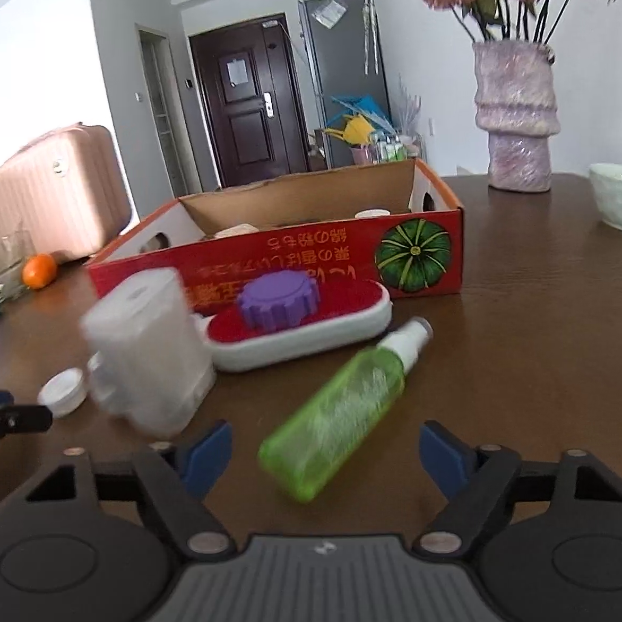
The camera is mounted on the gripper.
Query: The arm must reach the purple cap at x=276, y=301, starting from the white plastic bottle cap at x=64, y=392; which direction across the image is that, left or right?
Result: right
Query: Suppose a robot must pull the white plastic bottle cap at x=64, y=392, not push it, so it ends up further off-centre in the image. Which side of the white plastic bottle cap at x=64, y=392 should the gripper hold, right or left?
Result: left
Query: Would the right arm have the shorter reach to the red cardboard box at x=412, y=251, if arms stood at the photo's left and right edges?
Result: yes
